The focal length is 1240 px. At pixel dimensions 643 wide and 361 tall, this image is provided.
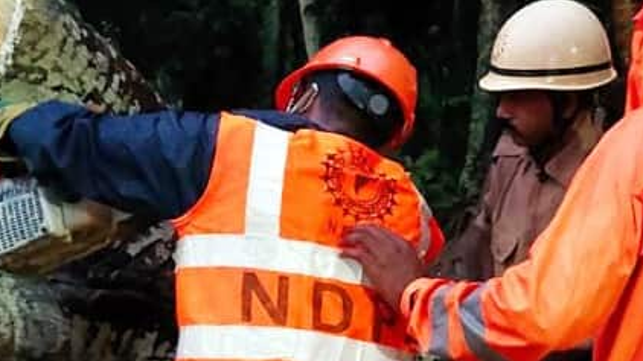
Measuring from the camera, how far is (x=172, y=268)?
332 centimetres

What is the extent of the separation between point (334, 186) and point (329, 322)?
246 mm

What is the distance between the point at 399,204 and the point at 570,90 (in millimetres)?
761

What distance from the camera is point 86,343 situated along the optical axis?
10.4 ft

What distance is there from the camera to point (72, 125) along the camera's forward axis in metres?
2.24

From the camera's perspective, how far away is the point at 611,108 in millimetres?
4233

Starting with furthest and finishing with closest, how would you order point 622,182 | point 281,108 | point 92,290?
point 92,290
point 281,108
point 622,182

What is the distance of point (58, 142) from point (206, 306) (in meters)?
0.40

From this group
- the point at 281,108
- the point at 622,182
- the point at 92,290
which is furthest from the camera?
the point at 92,290

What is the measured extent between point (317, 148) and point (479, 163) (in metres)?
2.53

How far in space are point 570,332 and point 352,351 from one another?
1.34 ft

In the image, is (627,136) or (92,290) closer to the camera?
(627,136)

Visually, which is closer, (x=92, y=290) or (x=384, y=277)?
(x=384, y=277)

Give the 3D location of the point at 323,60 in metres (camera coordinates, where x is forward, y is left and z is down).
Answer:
(2.45, 0.00, -0.24)

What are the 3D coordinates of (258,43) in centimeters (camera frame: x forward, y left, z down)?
(646, 33, -71)

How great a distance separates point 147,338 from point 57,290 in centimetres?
30

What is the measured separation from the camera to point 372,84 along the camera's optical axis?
2436 millimetres

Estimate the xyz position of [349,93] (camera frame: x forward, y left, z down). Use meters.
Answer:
(2.41, -0.05, -0.17)

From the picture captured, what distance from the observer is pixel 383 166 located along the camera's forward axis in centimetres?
238

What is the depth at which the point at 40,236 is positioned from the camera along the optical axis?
234cm

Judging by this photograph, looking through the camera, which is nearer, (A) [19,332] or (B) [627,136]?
(B) [627,136]

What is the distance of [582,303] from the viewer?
2.04m

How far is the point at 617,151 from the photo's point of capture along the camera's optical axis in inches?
83.7
